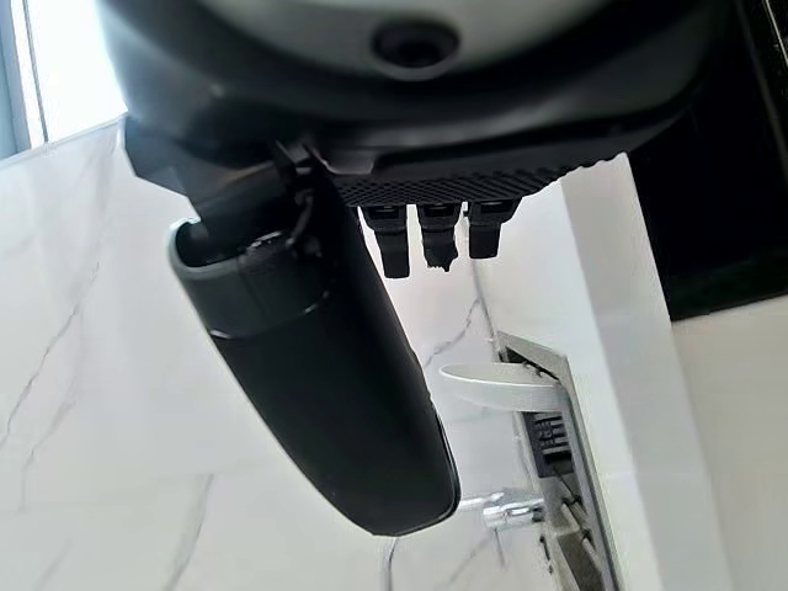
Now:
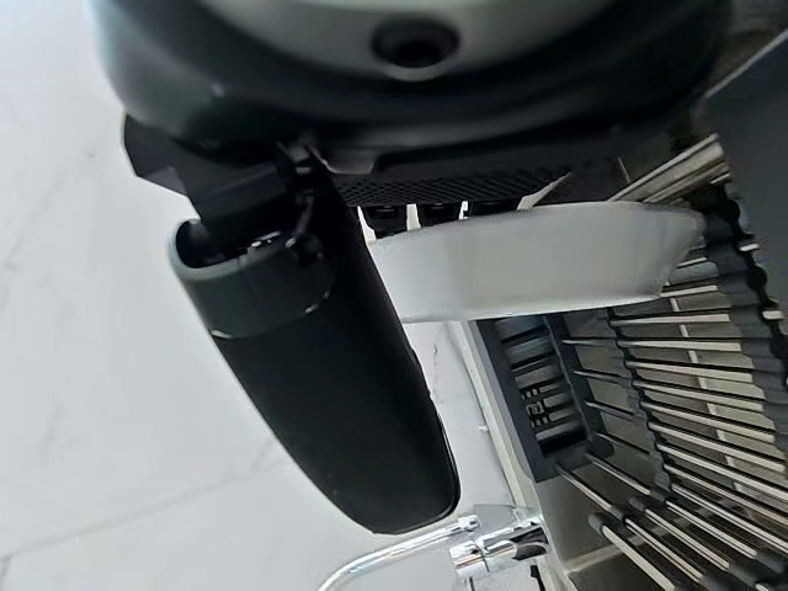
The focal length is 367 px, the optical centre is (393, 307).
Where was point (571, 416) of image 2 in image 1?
[568, 442]
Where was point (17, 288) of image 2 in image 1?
hidden
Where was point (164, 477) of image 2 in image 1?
hidden
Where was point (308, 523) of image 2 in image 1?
hidden
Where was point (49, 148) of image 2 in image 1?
hidden
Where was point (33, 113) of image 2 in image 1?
hidden
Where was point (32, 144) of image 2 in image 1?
hidden
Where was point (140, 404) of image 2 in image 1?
hidden
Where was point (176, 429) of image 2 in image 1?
hidden
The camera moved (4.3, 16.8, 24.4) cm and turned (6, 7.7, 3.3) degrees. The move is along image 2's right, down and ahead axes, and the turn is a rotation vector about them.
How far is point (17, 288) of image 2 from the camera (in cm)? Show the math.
Same point in image 1: hidden, so can't triangulate
Depth: about 49.9 cm
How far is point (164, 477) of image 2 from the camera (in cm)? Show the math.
Same point in image 1: hidden, so can't triangulate
Depth: about 49.9 cm
